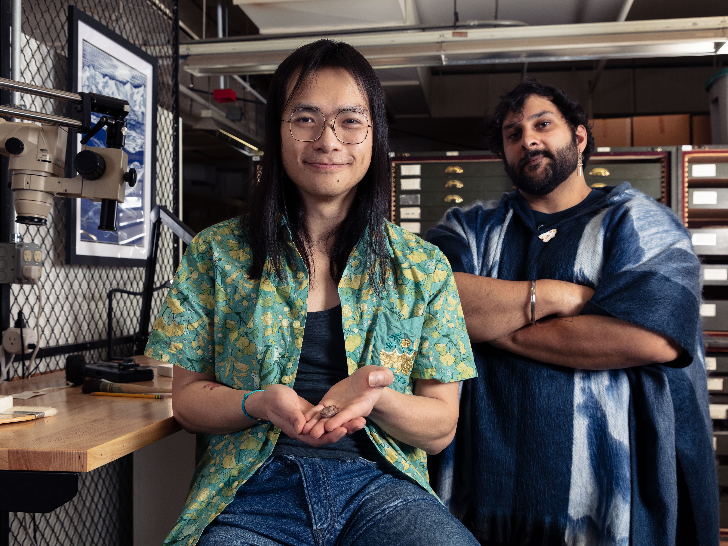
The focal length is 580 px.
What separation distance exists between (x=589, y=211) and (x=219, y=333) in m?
0.95

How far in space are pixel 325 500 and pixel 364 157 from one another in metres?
0.61

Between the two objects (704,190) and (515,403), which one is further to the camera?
(704,190)

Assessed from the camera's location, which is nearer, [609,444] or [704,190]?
[609,444]

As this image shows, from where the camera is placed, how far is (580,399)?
133cm

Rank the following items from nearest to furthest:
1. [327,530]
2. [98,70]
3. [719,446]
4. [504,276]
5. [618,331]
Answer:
[327,530] < [618,331] < [504,276] < [98,70] < [719,446]

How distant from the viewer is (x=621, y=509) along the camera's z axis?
4.20 ft

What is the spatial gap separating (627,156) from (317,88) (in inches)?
140

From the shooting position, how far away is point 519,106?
154 cm

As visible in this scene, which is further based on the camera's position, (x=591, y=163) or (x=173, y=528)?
(x=591, y=163)

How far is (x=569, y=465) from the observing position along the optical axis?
132 centimetres

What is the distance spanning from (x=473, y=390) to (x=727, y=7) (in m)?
4.77

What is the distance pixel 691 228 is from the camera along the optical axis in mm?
3964

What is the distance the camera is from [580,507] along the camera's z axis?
4.33 feet

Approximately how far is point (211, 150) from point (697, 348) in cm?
717

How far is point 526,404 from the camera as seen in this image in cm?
136

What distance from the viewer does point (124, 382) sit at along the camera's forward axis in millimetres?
1644

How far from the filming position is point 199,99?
14.2 feet

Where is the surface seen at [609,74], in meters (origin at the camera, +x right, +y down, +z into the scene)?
(2.56, -2.07, 6.16)

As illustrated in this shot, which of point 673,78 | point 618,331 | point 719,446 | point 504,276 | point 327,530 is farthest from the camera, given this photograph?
point 673,78

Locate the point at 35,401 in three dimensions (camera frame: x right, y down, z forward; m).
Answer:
(-0.77, 0.30, 1.36)

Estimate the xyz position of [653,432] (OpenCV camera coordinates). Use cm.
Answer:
(63, 35, 129)

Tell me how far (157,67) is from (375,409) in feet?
7.05
